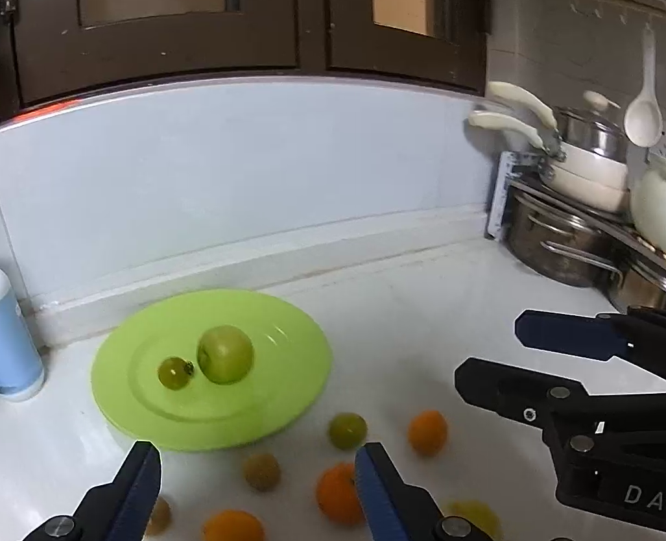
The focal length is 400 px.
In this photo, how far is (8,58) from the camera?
0.27 m

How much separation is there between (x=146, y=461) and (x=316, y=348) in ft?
0.91

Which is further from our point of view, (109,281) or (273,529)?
(109,281)

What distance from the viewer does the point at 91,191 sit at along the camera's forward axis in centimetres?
33.9

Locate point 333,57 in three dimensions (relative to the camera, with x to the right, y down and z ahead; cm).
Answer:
(1.3, -29.5, 49.6)

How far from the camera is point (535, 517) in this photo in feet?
0.77

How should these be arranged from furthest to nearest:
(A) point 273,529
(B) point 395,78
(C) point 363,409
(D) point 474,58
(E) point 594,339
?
(D) point 474,58 > (B) point 395,78 > (C) point 363,409 > (A) point 273,529 > (E) point 594,339

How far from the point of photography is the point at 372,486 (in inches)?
3.65

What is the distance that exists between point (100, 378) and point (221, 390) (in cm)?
11.2

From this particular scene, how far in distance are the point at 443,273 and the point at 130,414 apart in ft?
1.48

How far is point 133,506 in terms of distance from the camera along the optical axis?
7.3cm

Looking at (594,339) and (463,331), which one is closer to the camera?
(594,339)

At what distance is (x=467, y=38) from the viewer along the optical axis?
1.989 ft

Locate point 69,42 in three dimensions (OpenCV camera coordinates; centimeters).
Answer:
(-26.0, -26.8, 31.1)

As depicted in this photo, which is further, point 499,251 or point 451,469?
point 499,251

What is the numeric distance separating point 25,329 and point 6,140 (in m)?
0.19

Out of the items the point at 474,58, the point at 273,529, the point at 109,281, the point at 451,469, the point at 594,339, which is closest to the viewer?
the point at 594,339

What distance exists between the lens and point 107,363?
318 mm

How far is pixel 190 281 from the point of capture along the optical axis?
0.43 meters

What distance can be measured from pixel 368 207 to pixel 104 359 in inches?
15.27

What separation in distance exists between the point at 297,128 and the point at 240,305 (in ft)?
0.70

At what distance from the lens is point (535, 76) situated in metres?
0.62

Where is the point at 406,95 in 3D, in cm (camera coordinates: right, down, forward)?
(10.7, -24.2, 50.5)
